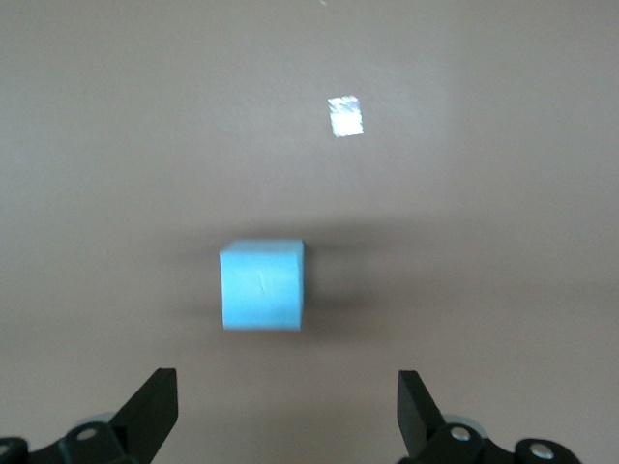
At what distance from the camera does the blue block at column 263, row 284 appear, in m? Reply in plain English.
I'd say 0.278 m.
How much distance separates the camera from the surface at column 500, row 284, in m? Reply in plain English.
About 0.344 m.
What is the distance between the camera and the surface at column 552, row 196, in m? Reply in plain English.
Roughly 0.328 m from the viewpoint.
how far is the blue block at column 263, row 284 from the surface at column 552, row 196 in real life
(Unit: m) Reply in plain English.
My estimate is 0.263 m.
